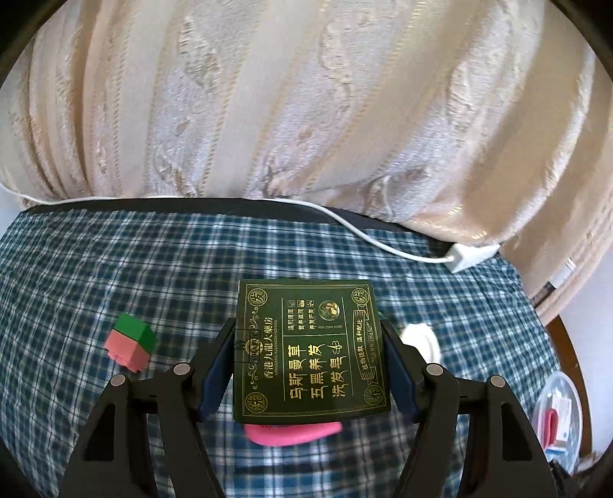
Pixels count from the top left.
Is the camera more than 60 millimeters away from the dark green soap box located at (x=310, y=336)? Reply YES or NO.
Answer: YES
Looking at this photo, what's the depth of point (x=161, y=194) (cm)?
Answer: 32.3 centimeters
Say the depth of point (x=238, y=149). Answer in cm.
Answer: 28.4 centimeters
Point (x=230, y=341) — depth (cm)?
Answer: 9.2 centimeters
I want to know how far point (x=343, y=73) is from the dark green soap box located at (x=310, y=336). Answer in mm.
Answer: 285 millimeters
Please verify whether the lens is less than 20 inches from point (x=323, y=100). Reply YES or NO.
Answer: YES
